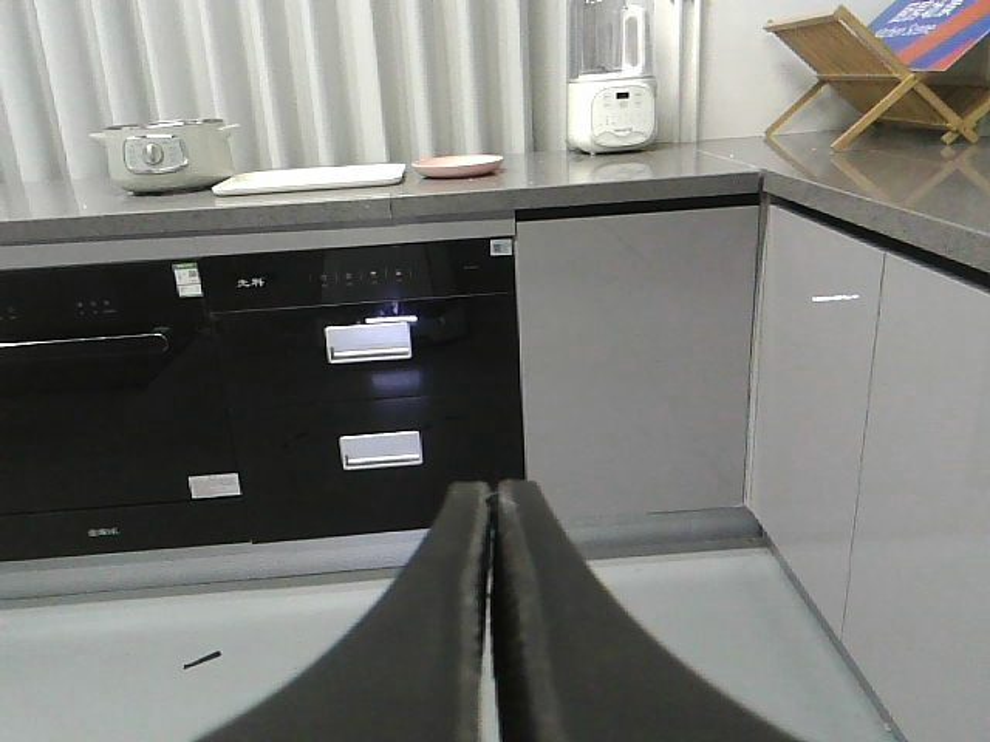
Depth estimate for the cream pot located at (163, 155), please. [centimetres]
About 152.2 cm
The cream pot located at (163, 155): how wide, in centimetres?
About 13.9 cm
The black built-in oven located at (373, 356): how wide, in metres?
About 0.571 m
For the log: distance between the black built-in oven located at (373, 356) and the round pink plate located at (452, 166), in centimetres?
About 41.1 cm
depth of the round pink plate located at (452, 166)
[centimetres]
About 153.9 cm
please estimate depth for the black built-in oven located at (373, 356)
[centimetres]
About 150.1 cm
